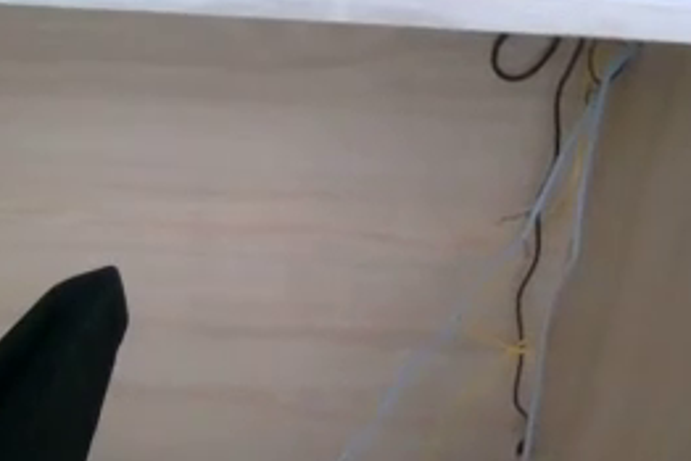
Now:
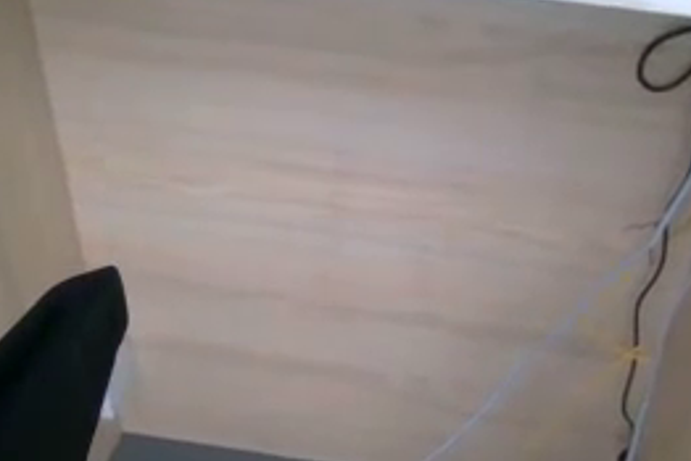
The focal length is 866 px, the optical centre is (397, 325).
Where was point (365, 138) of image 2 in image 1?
[219, 152]
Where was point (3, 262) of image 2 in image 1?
out of view
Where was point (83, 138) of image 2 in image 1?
out of view
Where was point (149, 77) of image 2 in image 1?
out of view
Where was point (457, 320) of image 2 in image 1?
[340, 329]
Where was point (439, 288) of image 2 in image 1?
[317, 299]
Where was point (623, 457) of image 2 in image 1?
[521, 447]
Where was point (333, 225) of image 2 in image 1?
[198, 244]
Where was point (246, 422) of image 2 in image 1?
[133, 455]
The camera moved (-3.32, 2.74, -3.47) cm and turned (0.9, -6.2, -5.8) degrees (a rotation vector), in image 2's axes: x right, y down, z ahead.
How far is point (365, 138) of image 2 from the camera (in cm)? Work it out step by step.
In image 1: (219, 152)
Lens distortion: small
Corrected for the turn = (219, 152) rotated by (-0.9, 6.2, 5.8) degrees = (332, 156)
Shift in x = 332 - 365 = -33 px
Pixels from centre = 332 - 397 = -65 px
Depth = (focal length × move right - pixels from centre × move ahead) / shift = (866 × (-3.32) - (-65) × (-3.47)) / (-33) = (-2875.12 - 225.55) / (-33) = -3100.67 / (-33) = 94.0 cm
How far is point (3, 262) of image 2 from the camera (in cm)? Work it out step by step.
In image 1: out of view, so can't triangulate
Estimated depth ≈ 90.6 cm
